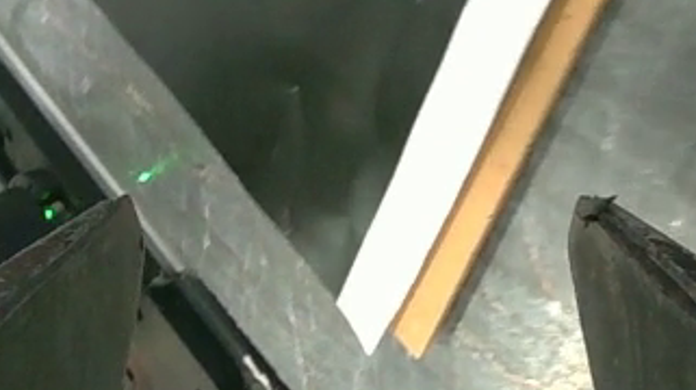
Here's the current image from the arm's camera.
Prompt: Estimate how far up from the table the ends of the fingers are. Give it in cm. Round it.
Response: 5 cm

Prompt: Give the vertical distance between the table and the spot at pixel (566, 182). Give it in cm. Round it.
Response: 0 cm

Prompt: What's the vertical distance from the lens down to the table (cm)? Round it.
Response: 13 cm

